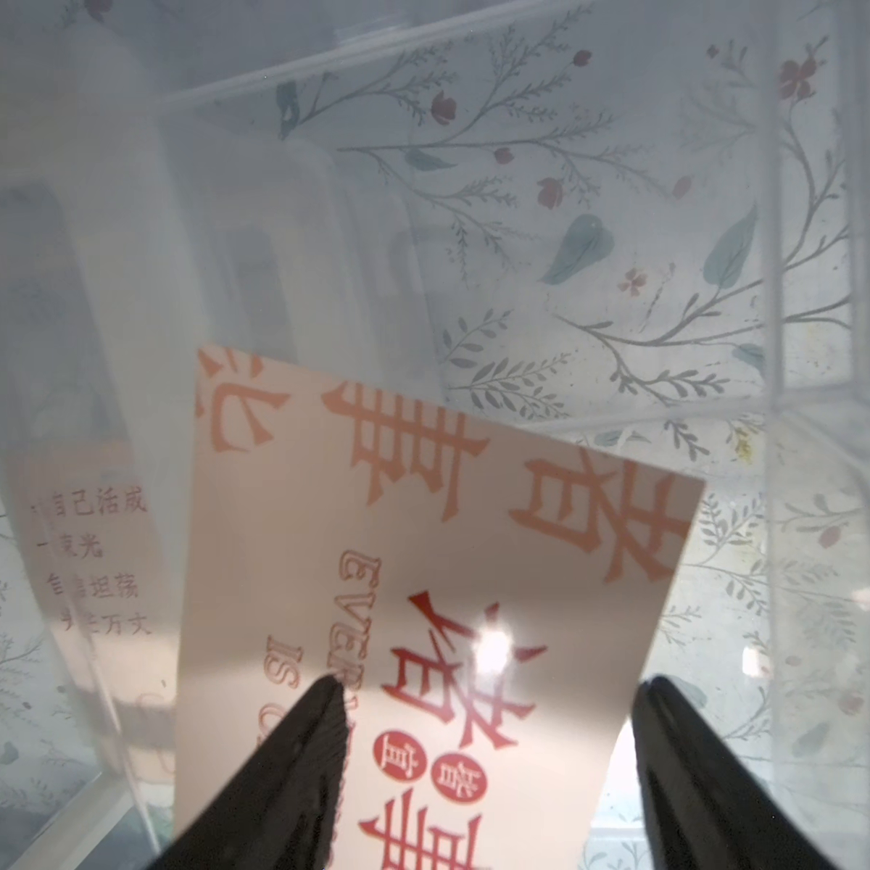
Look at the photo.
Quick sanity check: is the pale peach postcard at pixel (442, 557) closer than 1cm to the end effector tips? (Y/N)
N.
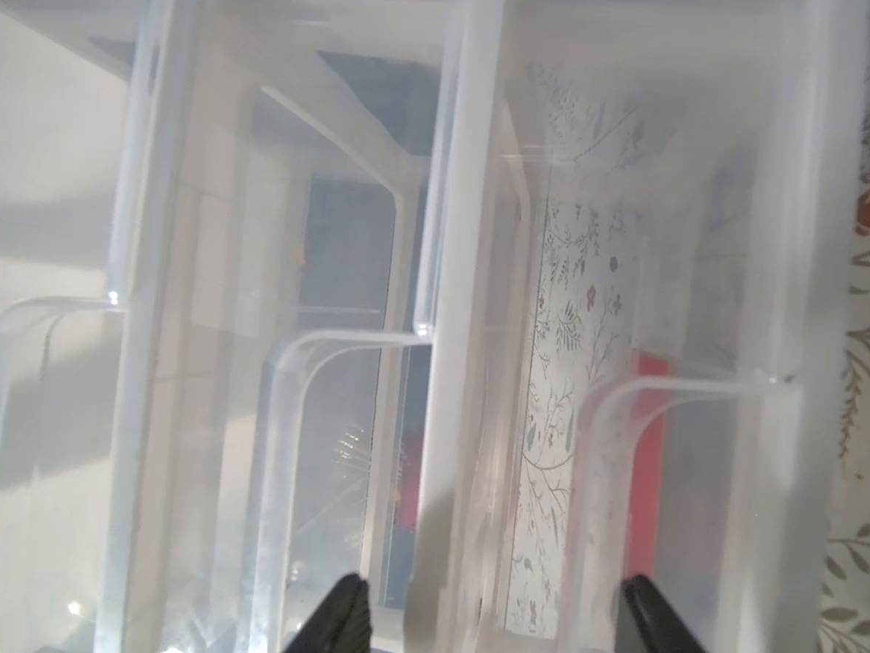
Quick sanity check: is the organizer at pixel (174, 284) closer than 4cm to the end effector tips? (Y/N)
N.
